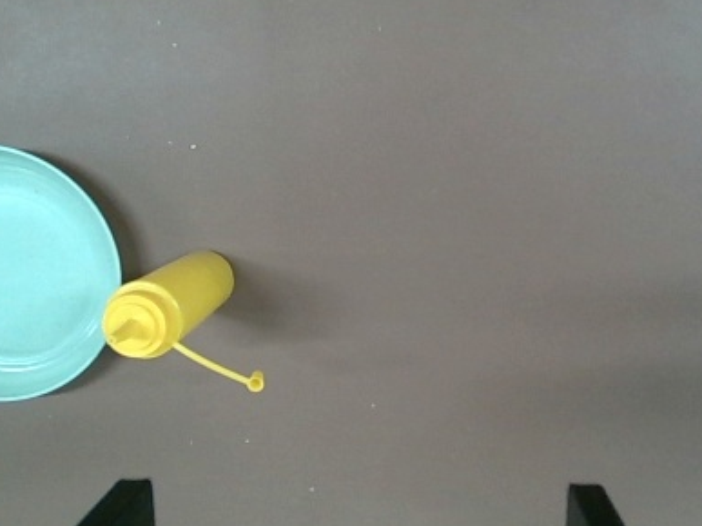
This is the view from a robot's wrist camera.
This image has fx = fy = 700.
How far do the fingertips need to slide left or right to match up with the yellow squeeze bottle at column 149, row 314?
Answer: 14 cm to the left.
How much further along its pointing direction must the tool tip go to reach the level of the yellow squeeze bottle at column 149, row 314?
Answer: 24 cm.
